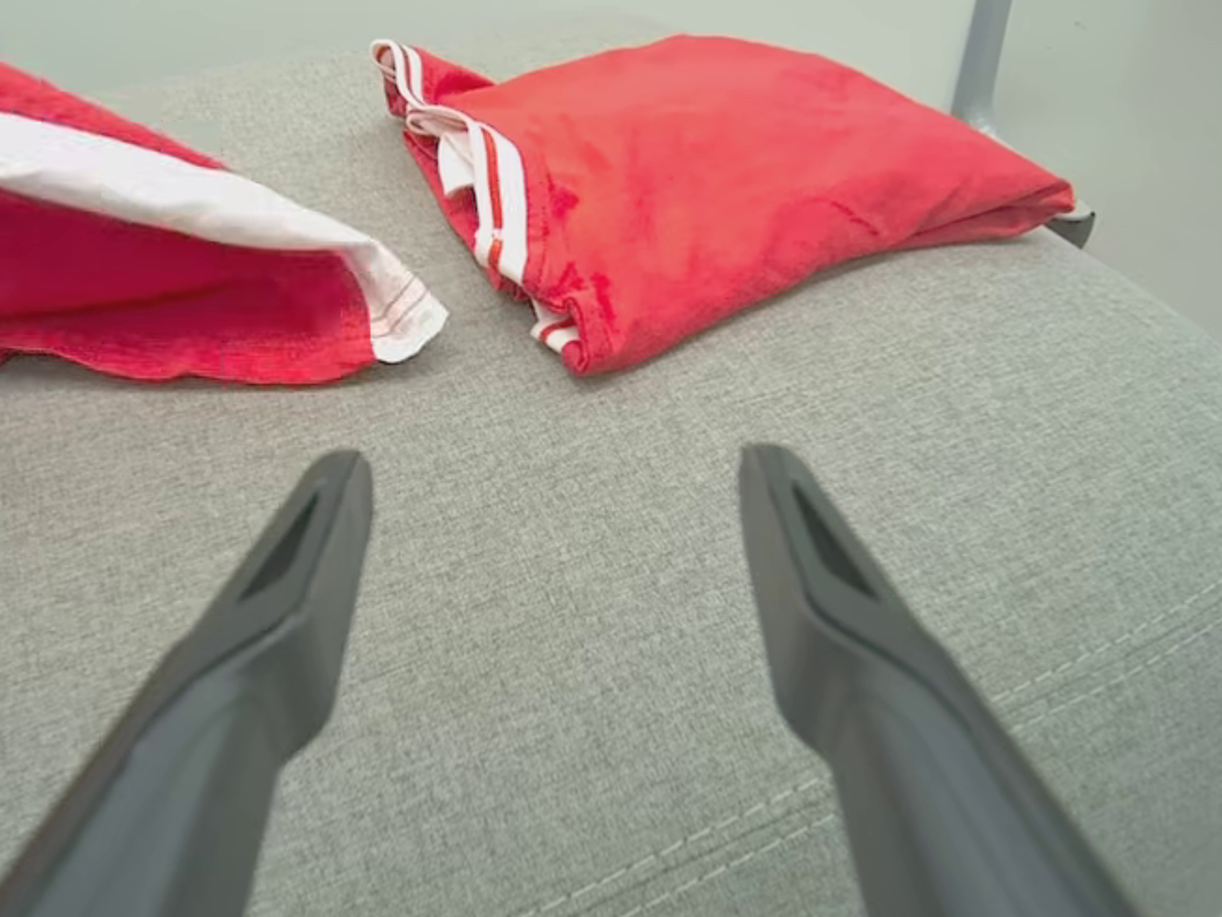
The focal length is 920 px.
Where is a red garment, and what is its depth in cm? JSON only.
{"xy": [682, 169], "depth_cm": 31.3}
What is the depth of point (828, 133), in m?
0.333
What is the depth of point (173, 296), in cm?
27.4
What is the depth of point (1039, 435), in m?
0.262
